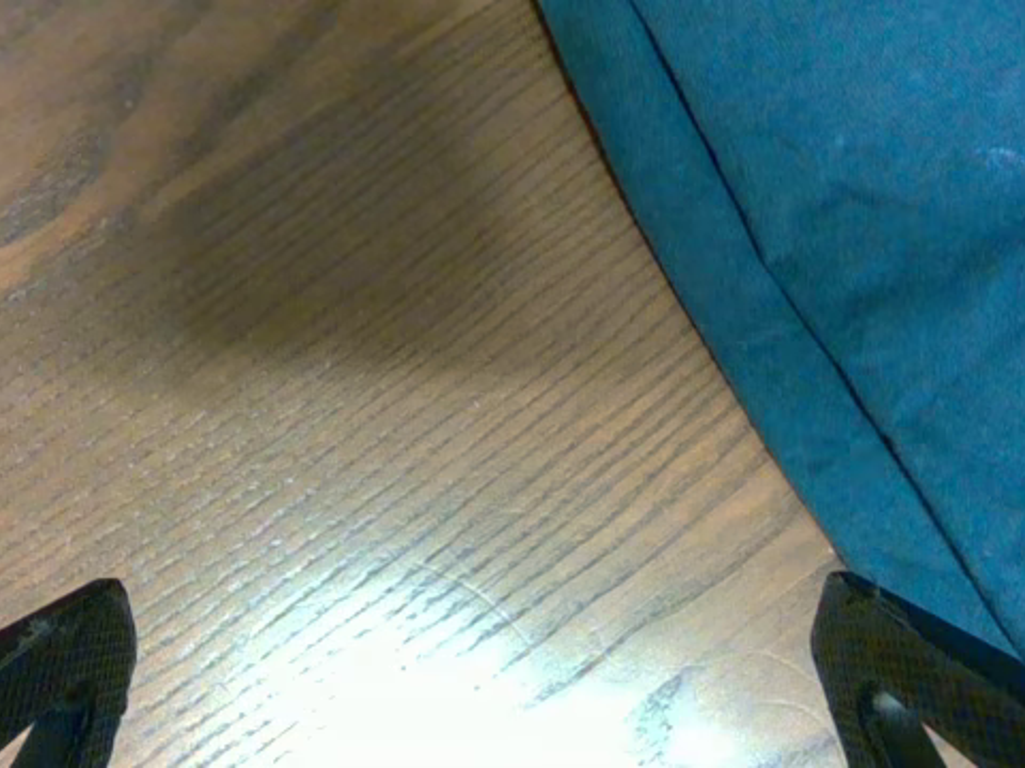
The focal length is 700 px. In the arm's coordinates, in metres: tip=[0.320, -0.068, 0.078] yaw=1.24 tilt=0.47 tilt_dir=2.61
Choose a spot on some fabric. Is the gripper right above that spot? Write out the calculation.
Fabric: pixel (885, 152)
Going straight down, the gripper lands at: (435, 524)
Offset right in the picture ≈ 0.116 m
Offset up in the picture ≈ 0.098 m
Picture right, in the arm's axes = (cos(yaw), sin(yaw)) = (cos(1.24), sin(1.24)) = (0.325, 0.946)
Picture up, in the arm's axes = (-sin(yaw), cos(yaw)) = (-0.946, 0.325)
Move = offset right × picture right + offset up × picture up = 0.116 × (0.325, 0.946) + 0.098 × (-0.946, 0.325) = (-0.055, 0.142) m
New position = tip + move = (0.320, -0.068) + (-0.055, 0.142) = (0.265, 0.074) m
Distance to move = √((-0.055)² + 0.142²) = 0.152 m
Lined up (within 0.02 m)? 0.152 ≥ 0.02, so no
